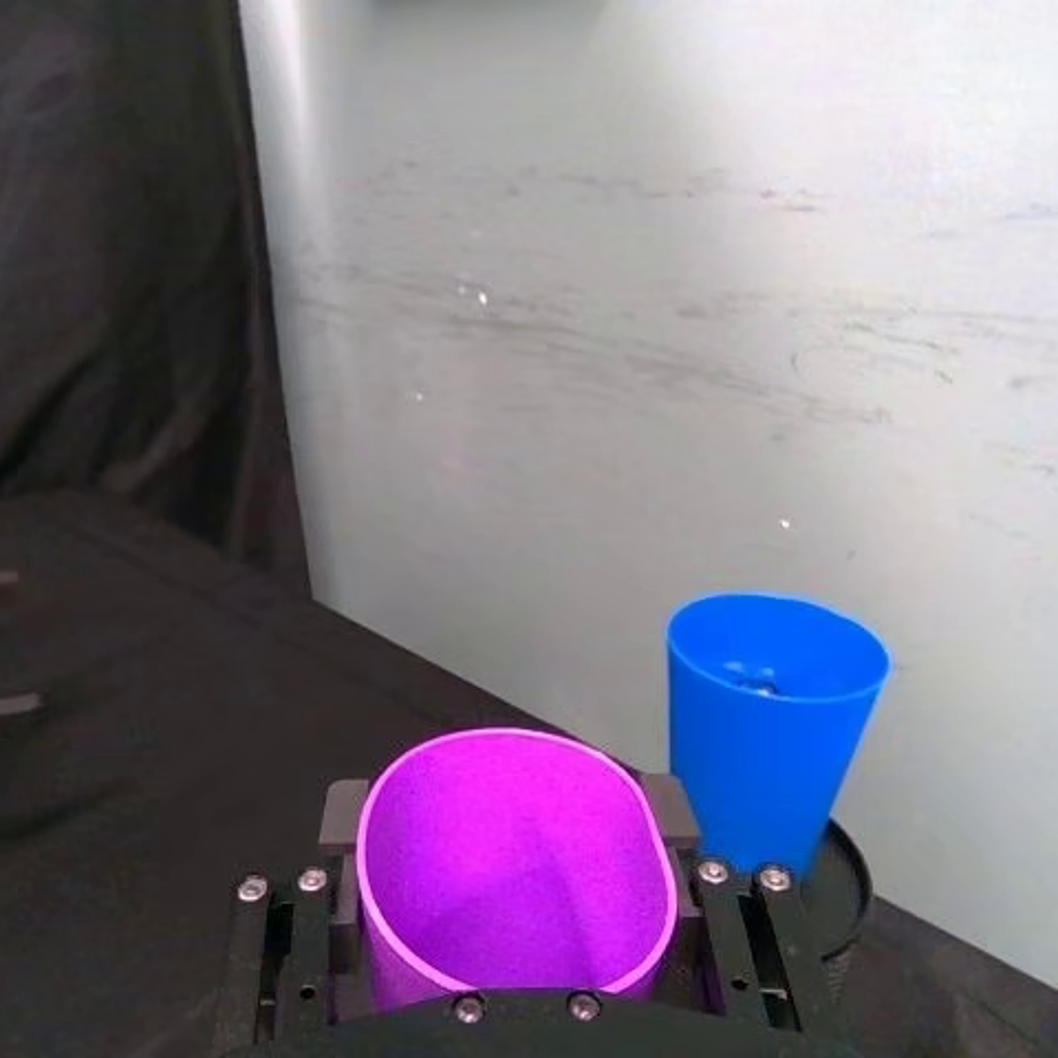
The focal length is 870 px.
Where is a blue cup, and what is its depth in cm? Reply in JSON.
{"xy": [772, 710], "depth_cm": 23.3}
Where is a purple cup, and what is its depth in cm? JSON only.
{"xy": [508, 867], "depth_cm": 16.8}
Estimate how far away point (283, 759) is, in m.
0.48
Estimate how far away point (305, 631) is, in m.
0.62
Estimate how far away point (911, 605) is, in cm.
64.5
